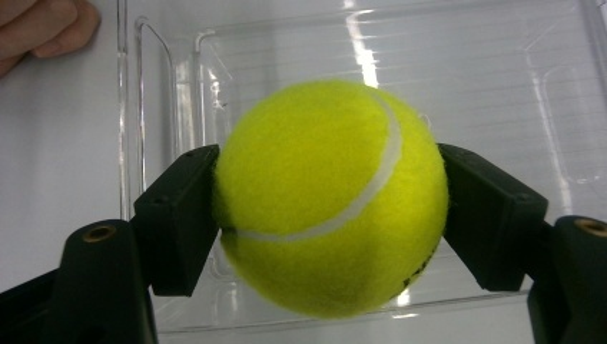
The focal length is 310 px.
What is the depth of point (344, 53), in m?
0.20
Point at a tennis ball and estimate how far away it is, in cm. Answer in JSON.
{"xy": [329, 202], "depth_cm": 6.7}
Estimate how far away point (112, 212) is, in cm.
18.3
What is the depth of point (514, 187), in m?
0.07
